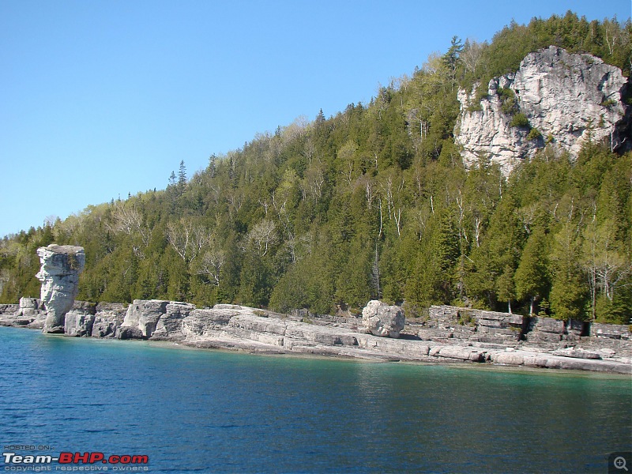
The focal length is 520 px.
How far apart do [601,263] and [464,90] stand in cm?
3872

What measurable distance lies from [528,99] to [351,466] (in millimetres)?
65472

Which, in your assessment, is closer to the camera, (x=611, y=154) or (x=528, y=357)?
(x=528, y=357)

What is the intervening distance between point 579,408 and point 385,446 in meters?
13.0

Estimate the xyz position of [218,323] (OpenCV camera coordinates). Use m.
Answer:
(-11.39, 10.10, 60.34)

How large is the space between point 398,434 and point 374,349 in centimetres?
2768

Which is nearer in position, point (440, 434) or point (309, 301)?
point (440, 434)

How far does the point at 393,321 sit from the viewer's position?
51906 mm

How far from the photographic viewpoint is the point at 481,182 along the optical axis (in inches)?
2625

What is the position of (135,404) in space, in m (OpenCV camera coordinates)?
(-9.88, 9.19, 28.30)

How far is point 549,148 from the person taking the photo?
67875mm

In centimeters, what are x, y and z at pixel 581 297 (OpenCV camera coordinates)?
(2486, 567, 4850)

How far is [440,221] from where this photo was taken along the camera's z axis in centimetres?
6050

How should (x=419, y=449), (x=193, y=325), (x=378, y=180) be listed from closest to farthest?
(x=419, y=449), (x=193, y=325), (x=378, y=180)

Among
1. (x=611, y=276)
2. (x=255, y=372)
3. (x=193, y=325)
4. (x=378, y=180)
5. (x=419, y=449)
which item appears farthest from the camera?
(x=378, y=180)

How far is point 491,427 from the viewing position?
23875 millimetres

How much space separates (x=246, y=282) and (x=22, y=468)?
53.4 meters

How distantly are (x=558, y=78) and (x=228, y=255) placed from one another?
52.0 m

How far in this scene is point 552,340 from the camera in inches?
1911

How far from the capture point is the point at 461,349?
47.4 m

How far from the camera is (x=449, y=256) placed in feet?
194

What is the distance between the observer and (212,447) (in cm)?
2091

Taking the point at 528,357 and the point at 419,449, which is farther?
the point at 528,357
